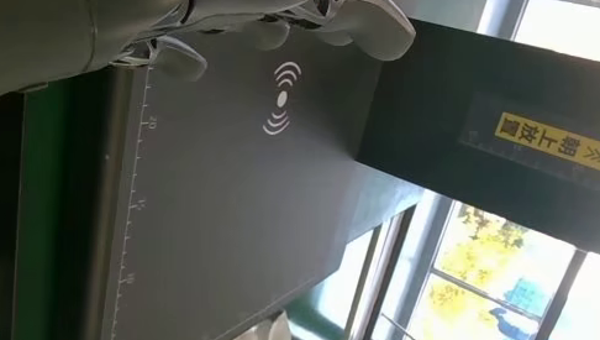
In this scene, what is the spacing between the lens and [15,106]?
0.805ft

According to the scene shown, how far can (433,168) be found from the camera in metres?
0.476

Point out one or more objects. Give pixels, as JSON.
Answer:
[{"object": "plate", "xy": [235, 194]}]

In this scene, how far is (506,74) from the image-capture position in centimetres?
42.9

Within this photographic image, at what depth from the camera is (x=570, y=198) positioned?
415 millimetres

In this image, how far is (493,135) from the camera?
442 millimetres

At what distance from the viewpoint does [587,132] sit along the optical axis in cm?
40.2
